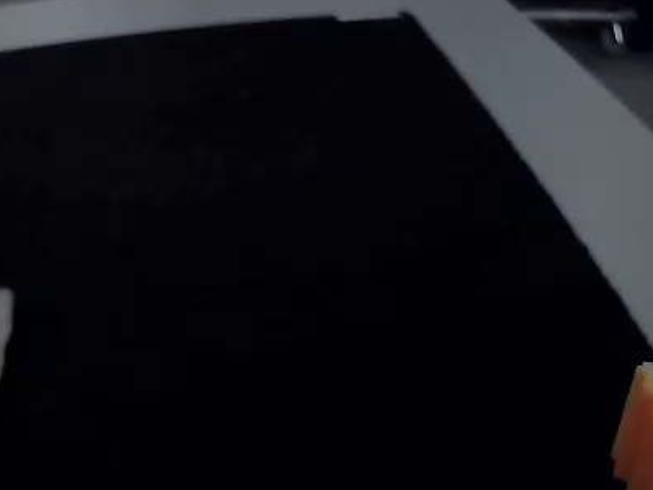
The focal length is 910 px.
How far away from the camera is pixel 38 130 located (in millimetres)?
675

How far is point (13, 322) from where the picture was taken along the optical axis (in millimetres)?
451

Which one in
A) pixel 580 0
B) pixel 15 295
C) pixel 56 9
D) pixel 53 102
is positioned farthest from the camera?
pixel 580 0

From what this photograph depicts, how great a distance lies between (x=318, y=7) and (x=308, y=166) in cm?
40.4

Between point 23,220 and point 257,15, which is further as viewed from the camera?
point 257,15

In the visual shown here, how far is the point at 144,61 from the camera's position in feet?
2.632

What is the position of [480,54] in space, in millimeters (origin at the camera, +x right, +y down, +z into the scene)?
(144, -176, 810)

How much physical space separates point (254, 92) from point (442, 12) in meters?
0.308

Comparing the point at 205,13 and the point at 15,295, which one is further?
the point at 205,13

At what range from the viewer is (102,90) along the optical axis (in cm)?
74.1

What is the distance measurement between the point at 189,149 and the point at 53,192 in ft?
0.337

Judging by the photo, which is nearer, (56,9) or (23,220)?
(23,220)

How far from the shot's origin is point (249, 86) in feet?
2.407

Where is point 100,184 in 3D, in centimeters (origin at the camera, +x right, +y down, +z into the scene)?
(-14.9, -4.0, 58.4)

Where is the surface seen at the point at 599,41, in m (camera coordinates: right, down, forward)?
(0.947, -0.697, 2.899)

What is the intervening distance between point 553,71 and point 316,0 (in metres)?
0.312

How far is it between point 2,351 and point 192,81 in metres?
0.377

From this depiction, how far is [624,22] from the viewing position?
9.225 feet

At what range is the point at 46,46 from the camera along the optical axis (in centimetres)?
86.6

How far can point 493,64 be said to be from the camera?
789 mm

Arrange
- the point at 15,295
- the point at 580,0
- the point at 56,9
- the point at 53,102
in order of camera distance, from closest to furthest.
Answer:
the point at 15,295, the point at 53,102, the point at 56,9, the point at 580,0

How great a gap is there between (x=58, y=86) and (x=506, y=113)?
15.18 inches

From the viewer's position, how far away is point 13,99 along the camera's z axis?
0.736 metres
